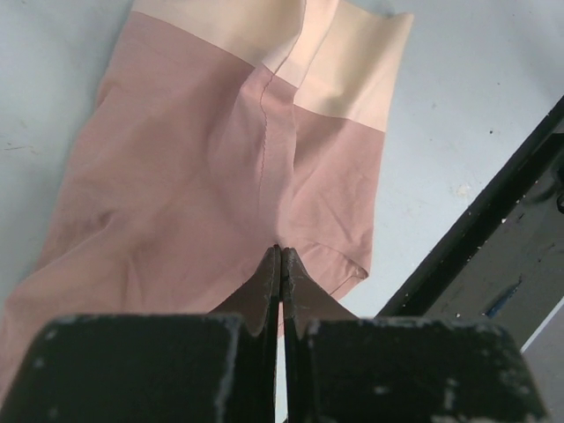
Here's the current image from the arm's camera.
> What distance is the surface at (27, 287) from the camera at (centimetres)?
About 18.2 centimetres.
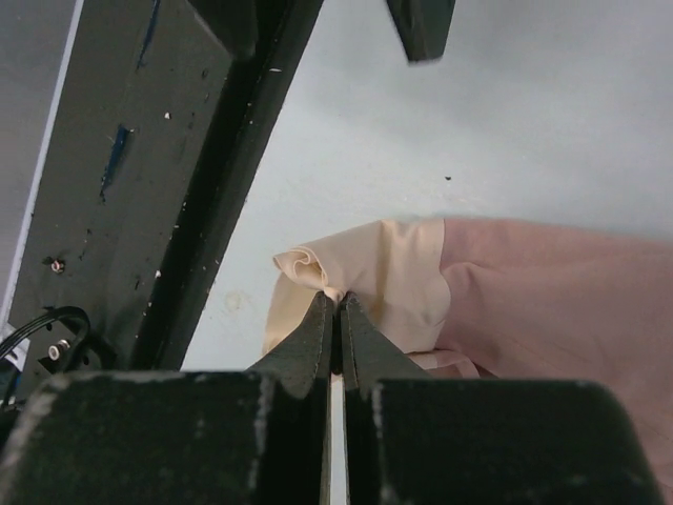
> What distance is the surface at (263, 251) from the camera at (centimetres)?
About 21.4 centimetres.
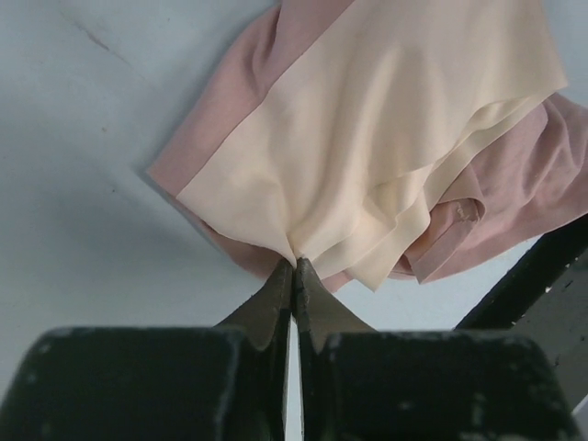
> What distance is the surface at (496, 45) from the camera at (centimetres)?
About 12.0 centimetres.
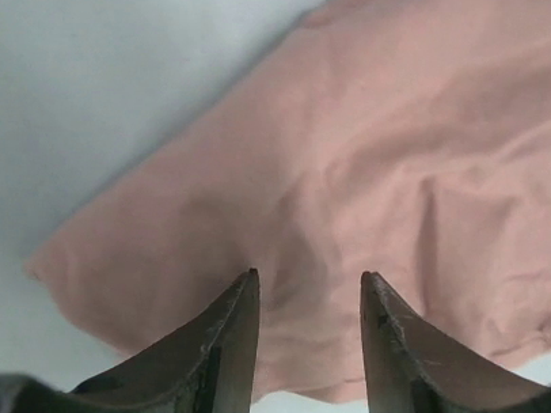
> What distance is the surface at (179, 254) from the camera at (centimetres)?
About 15.5 centimetres.
